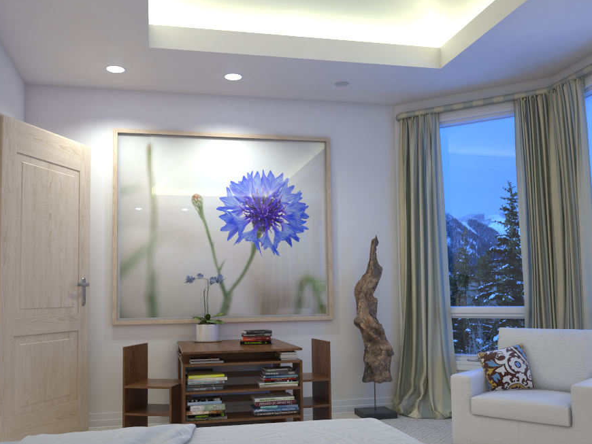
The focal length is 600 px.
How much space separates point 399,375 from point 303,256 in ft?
3.98

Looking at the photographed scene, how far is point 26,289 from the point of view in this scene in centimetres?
363

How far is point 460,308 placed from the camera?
184 inches

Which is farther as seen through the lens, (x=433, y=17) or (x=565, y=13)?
(x=433, y=17)

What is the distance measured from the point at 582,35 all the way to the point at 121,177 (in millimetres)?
3250

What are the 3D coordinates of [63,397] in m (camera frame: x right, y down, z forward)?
(-1.53, 1.15, 3.89)

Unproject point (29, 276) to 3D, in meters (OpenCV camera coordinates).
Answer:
(-1.63, 0.33, 3.66)

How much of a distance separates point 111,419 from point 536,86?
3960 millimetres

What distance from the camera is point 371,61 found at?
4.18 metres

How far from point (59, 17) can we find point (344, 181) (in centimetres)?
243

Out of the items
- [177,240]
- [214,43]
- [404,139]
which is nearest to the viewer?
[214,43]

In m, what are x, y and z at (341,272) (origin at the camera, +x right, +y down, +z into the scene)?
(0.37, 0.40, 4.82)

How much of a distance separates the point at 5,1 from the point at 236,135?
191 cm

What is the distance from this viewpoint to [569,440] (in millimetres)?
3047

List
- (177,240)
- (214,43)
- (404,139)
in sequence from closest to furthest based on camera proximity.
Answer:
(214,43) < (177,240) < (404,139)

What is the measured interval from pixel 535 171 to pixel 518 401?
6.16 ft

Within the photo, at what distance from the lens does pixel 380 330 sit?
4.54 metres

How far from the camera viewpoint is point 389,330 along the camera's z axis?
486 cm

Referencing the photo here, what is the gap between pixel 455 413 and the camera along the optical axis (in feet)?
11.4

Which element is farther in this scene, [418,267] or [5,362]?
[418,267]

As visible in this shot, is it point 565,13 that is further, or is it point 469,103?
point 469,103

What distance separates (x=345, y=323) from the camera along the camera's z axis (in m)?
4.78

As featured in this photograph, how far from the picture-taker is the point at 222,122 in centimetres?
474
